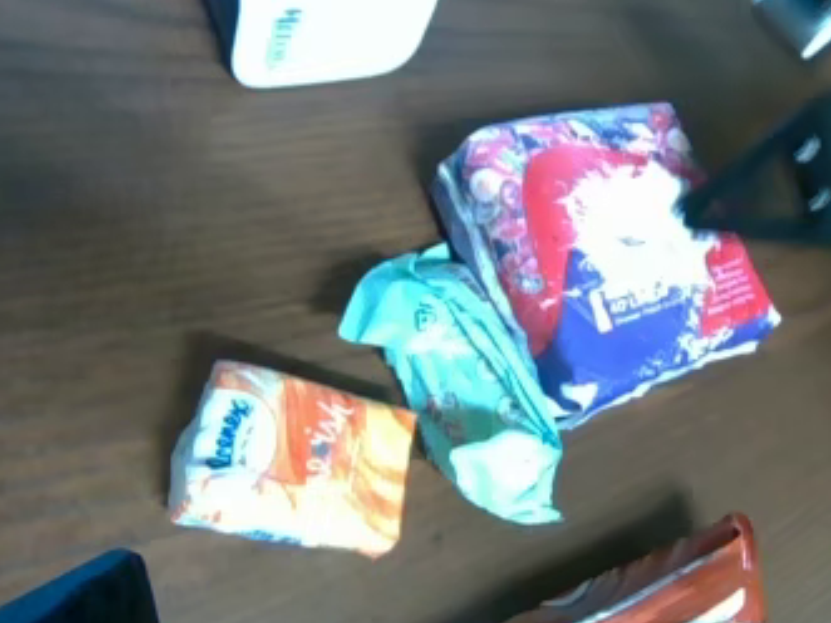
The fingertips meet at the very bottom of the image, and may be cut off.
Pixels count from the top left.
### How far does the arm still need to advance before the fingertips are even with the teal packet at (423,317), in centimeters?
19.6 cm

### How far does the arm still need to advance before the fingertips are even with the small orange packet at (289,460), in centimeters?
14.8 cm

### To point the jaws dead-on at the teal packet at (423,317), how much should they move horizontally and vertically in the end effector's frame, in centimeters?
Left by 4.2 cm and down by 6.2 cm

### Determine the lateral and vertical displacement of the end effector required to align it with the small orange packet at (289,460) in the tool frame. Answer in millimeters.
Left by 81 mm and down by 90 mm

